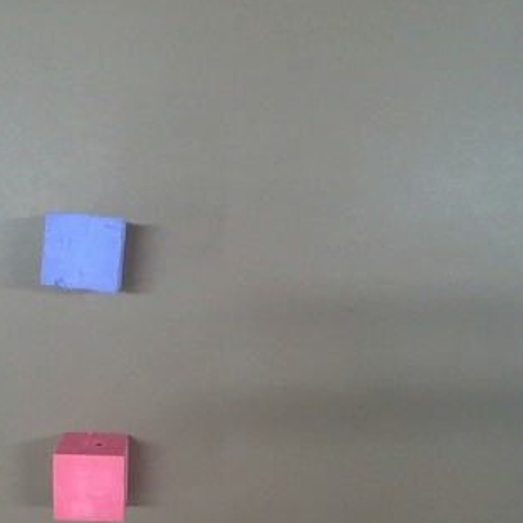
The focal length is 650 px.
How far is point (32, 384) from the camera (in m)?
0.591
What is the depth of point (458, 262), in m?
0.578
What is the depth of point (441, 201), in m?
0.570
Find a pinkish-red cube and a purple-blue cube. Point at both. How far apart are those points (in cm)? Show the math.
Pinkish-red cube: at (89, 460), depth ≈ 54.4 cm
Purple-blue cube: at (82, 245), depth ≈ 51.4 cm
Difference in the image plane ≈ 17.5 cm
Depth difference = 54.4 - 51.4 = 3.0 cm
Total distance = √(difference in the image plane² + depth difference²) = √(17.5² + 3.0²) = 17.8 cm
